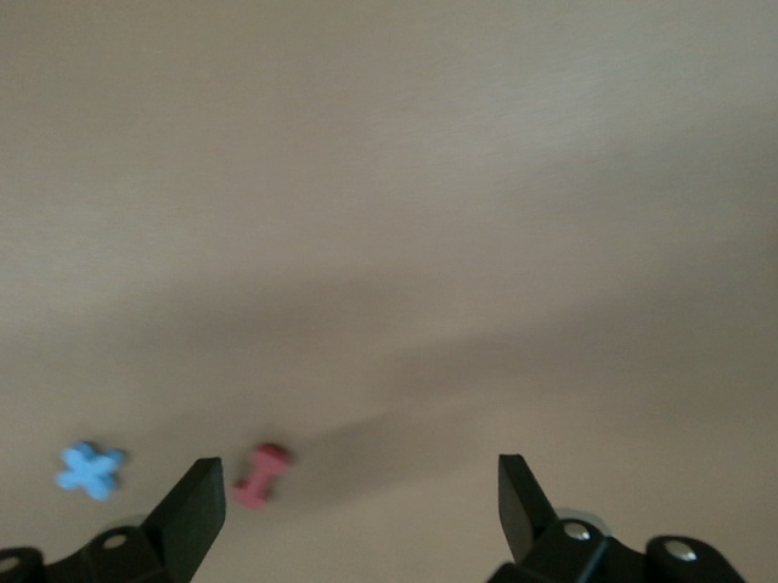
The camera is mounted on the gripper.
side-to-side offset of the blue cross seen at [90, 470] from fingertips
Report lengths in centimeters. 14.0 centimeters left or so.
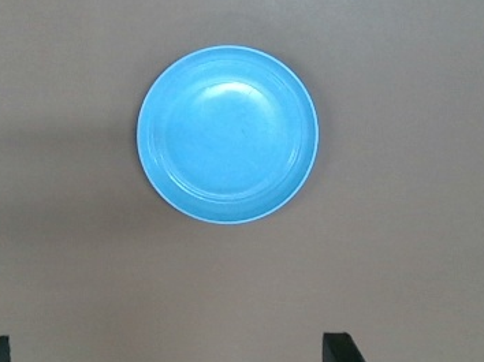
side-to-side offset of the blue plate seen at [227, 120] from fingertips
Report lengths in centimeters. 4.5 centimeters right or so.
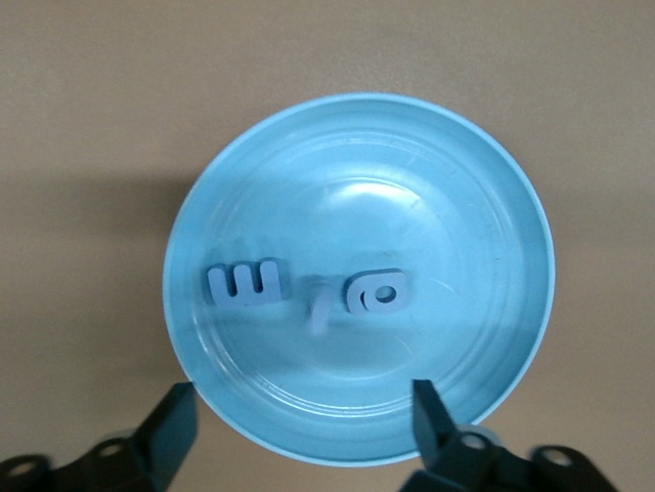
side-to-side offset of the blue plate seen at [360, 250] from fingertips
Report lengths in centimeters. 2.8 centimeters right or so.
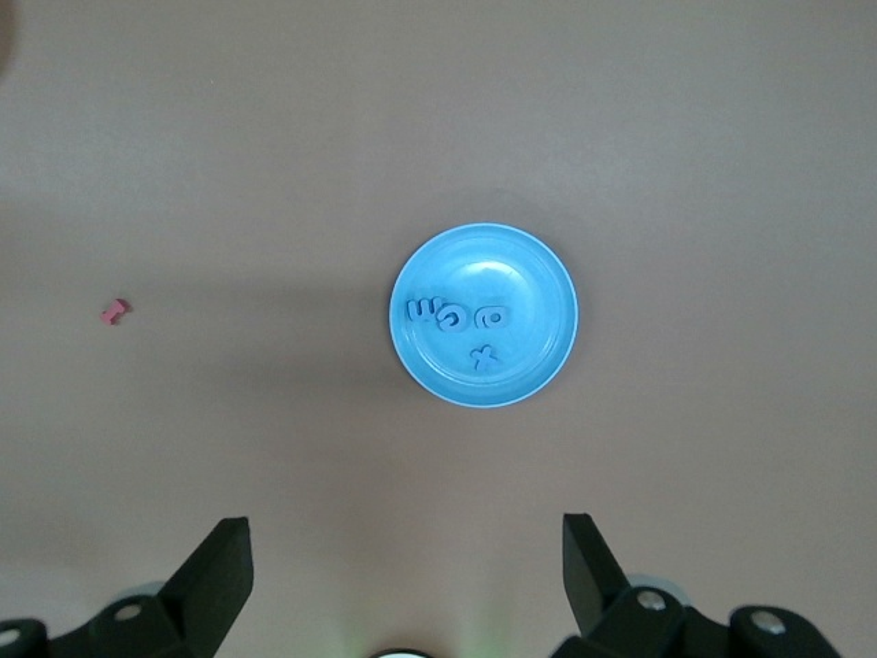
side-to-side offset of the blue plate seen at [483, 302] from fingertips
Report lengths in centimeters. 6.0 centimeters right or so.
